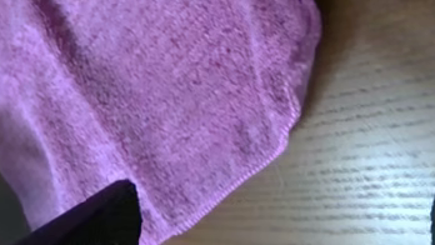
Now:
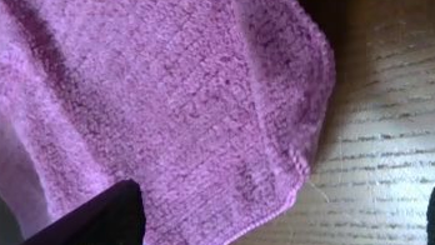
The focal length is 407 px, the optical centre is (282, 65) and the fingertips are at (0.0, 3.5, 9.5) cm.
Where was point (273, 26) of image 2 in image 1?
out of view
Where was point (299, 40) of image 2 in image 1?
[292, 3]
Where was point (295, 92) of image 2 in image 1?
[288, 48]
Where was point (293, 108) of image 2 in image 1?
[286, 61]
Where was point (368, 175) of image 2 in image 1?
[348, 125]
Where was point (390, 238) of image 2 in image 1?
[367, 179]
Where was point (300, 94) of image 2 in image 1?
[292, 47]
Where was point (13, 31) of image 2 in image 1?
[29, 13]
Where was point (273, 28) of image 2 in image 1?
out of view
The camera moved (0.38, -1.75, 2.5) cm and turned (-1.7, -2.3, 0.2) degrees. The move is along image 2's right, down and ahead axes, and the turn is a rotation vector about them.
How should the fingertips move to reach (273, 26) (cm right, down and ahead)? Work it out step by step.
In image 1: out of view, so can't triangulate
Depth by eye ~ 12.0 cm
Right of the camera = (x - centre x) * depth / focal length = (273 - 282) * 12.0 / 407 = -0.3 cm
Down from the camera = (y - centre y) * depth / focal length = (26 - 65) * 12.0 / 407 = -1.1 cm
Offset = (right, down, depth) - fingertips = (-0.3, -1.1, 12.0) - (0.0, 3.5, 9.5) = (-0.3, -4.6, 2.5) cm
Between the fingers? no
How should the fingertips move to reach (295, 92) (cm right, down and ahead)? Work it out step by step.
In image 1: (288, 48)
Lens distortion: small
Corrected for the turn = (288, 48) rotated by (1.7, 2.3, -0.2) degrees = (304, 36)
Parallax in y = 36 - 92 = -56 px
Pixels from centre = 36 - 65 = -29 px
Depth = (focal length * move down - pixels from centre * move ahead) / parallax = (407 * (-1.75) - (-29) * 2.5) / (-56) = (-712.25 - (-72.5)) / (-56) = -639.75 / (-56) = 11.4 cm
Right of the camera = (x - centre x) * depth / focal length = (295 - 282) * 11.4 / 407 = 0.4 cm
Down from the camera = (y - centre y) * depth / focal length = (92 - 65) * 11.4 / 407 = 0.8 cm
Offset = (right, down, depth) - fingertips = (0.4, 0.8, 11.4) - (0.0, 3.5, 9.5) = (0.4, -2.7, 1.9) cm
Between the fingers? no
